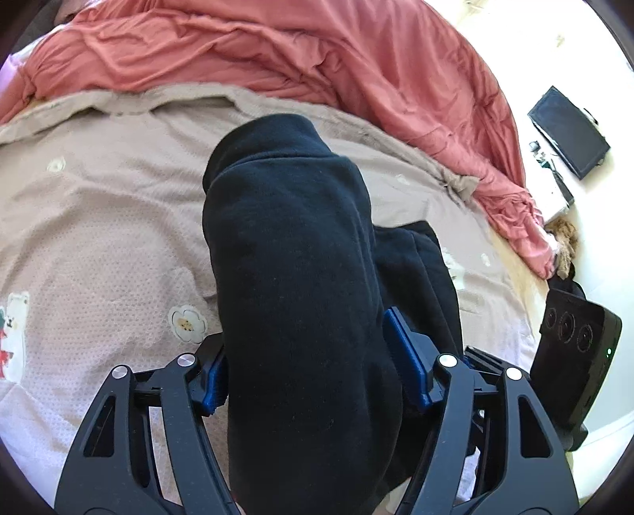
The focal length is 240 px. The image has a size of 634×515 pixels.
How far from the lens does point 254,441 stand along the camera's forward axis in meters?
0.07

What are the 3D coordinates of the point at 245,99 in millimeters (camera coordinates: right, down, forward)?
(-116, -250, 328)

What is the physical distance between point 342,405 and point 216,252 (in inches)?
2.97

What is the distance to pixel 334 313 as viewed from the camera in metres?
0.09

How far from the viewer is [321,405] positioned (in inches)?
2.99

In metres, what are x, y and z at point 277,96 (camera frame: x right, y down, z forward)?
(-0.075, -0.303, 0.398)

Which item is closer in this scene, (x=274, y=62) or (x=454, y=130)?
(x=274, y=62)

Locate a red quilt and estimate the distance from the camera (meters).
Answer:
[277, 52], 0.324 meters

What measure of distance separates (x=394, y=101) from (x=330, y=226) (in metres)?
0.50

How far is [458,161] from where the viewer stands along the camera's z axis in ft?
1.75

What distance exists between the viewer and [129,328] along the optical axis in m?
0.15

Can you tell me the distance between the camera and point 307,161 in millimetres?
107

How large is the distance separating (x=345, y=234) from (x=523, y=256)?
950mm

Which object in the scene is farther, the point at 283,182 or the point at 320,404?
the point at 283,182

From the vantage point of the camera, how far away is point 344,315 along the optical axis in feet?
0.30

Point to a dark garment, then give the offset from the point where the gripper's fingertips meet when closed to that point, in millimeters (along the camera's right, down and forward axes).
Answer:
[300, 246], offset (-5, -37, -43)

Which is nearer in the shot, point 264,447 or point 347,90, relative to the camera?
point 264,447

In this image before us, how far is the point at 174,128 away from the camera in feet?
0.86

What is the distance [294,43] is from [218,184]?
0.42 meters

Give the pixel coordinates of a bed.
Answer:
[99, 221]
